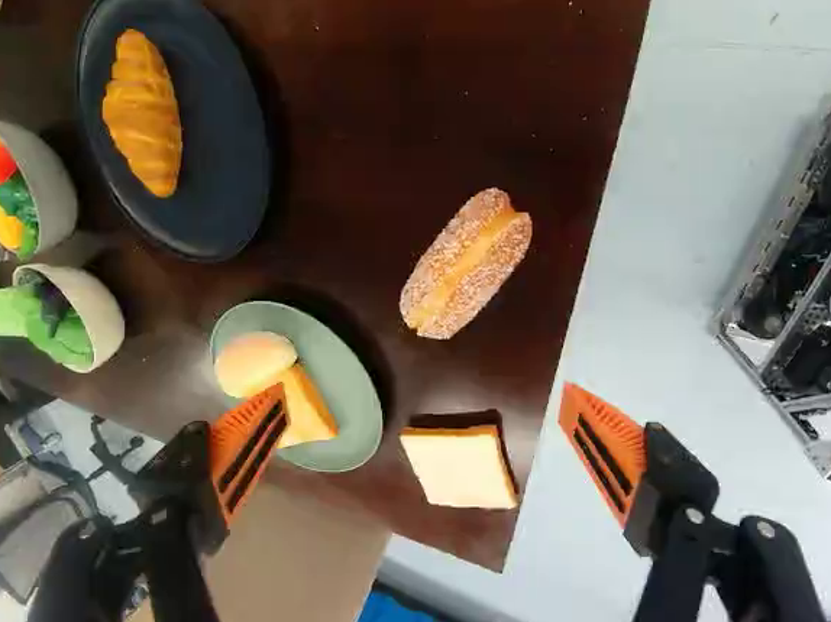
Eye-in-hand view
With the gripper opened to 30 millimetres, will the golden-brown ridged croissant at <144, 114> fit between the fingers?
1) Yes
2) No
2) No

Distance of the sugared oblong roll at <466, 265> from the lens?
1) 1334 millimetres
2) 758 millimetres
3) 245 millimetres
4) 431 millimetres
3) 245 millimetres

whats closer to the camera the yellow-orange wedge at <309, 410> or the round black plate at <220, 180>
1) the round black plate
2) the yellow-orange wedge
1) the round black plate

From this vantage point, how far off is the dark brown wooden worktop at <382, 48>?
1) 142 millimetres
2) 256 millimetres
2) 256 millimetres

